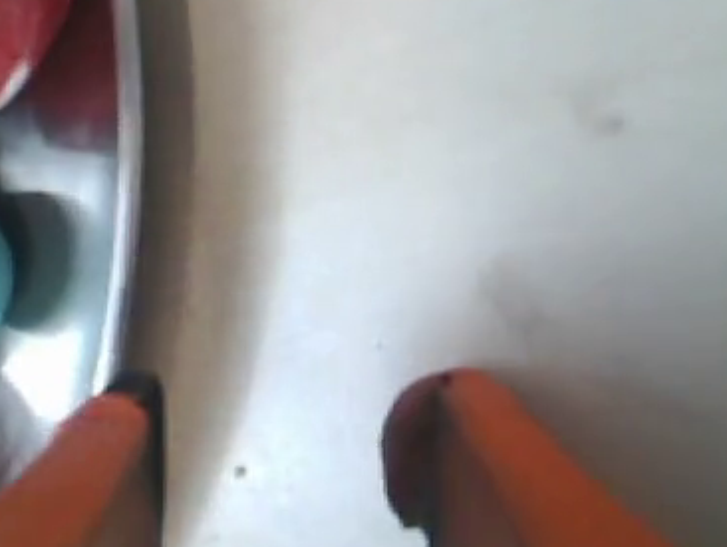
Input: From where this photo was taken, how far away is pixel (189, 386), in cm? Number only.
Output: 16.0
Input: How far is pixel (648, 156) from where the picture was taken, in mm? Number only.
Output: 110
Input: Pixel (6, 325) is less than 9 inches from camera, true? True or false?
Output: True
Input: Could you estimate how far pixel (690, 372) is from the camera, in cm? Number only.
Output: 11.0
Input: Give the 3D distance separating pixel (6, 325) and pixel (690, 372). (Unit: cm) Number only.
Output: 12.5
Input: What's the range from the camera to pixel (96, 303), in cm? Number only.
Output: 16.5
